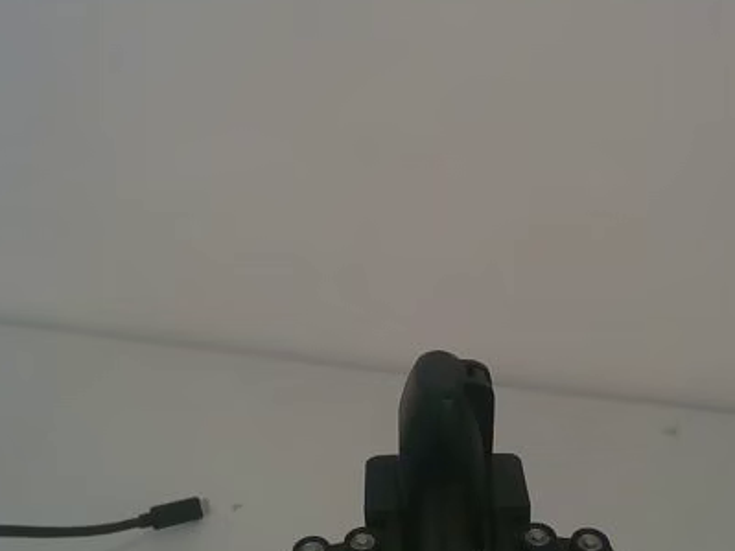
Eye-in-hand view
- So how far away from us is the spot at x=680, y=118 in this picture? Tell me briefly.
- The distance between the lens and the spot at x=680, y=118 is 15.9 in.
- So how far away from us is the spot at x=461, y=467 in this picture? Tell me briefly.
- The distance between the lens and the spot at x=461, y=467 is 5.7 in.
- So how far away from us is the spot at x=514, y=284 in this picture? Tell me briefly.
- The distance between the lens and the spot at x=514, y=284 is 18.5 in.
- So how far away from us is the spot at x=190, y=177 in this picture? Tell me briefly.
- The distance between the lens and the spot at x=190, y=177 is 19.8 in.
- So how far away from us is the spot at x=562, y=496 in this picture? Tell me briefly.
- The distance between the lens and the spot at x=562, y=496 is 15.2 in.
